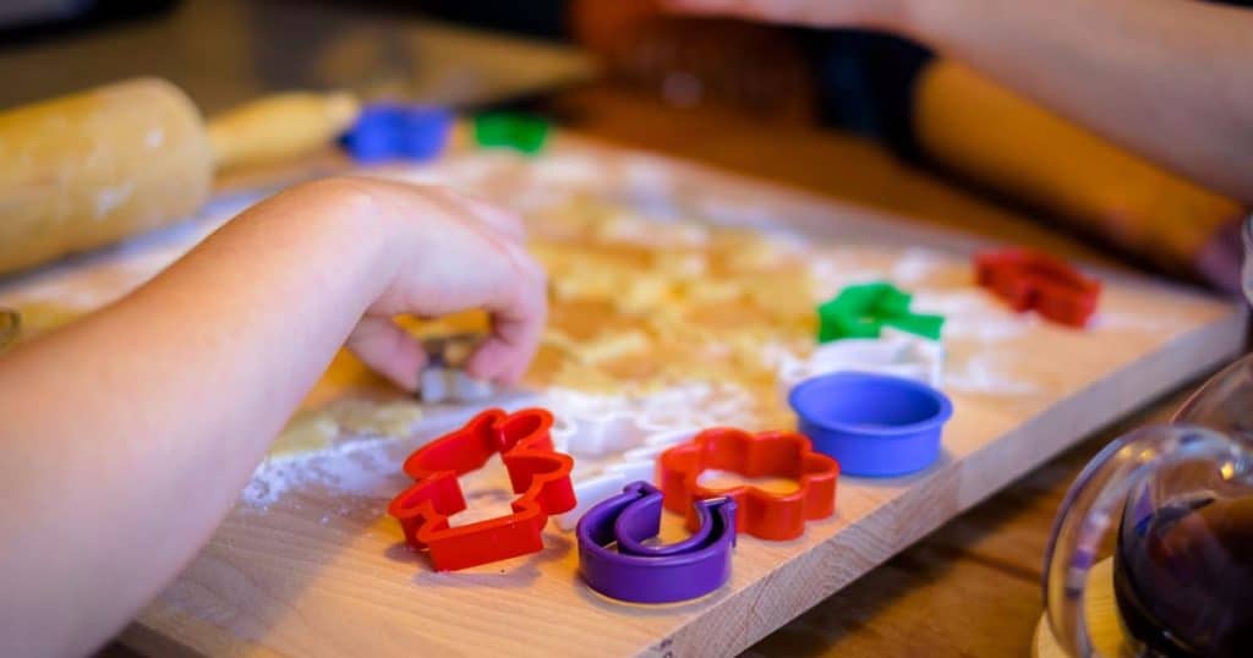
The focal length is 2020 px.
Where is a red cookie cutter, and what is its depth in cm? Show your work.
Pixel: (450, 499)
Edges: (405, 539), (553, 449)
Apparent span = sqrt((553 - 405)**2 + (539 - 449)**2) = 173 px
Physical span ~ 6.5 cm
Depth = focal length * physical span / apparent span = 2020 * 6.5 / 173 = 75.9 cm
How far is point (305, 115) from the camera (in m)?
1.13
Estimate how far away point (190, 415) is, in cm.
65.1
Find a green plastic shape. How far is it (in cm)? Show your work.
Pixel: (874, 313)
Edges: (819, 313), (942, 316)
Apparent span = sqrt((942 - 819)**2 + (316 - 313)**2) = 123 px
Physical span ~ 5.6 cm
Depth = focal length * physical span / apparent span = 2020 * 5.6 / 123 = 92.0 cm
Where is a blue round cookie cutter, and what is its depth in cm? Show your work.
Pixel: (873, 421)
Edges: (788, 402), (940, 434)
Apparent span = sqrt((940 - 788)**2 + (434 - 402)**2) = 155 px
Physical span ~ 6.2 cm
Depth = focal length * physical span / apparent span = 2020 * 6.2 / 155 = 80.8 cm
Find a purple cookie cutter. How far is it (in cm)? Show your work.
Pixel: (655, 560)
Edges: (579, 547), (729, 550)
Apparent span = sqrt((729 - 579)**2 + (550 - 547)**2) = 150 px
Physical span ~ 5.3 cm
Depth = focal length * physical span / apparent span = 2020 * 5.3 / 150 = 71.4 cm
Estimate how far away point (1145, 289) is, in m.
0.98
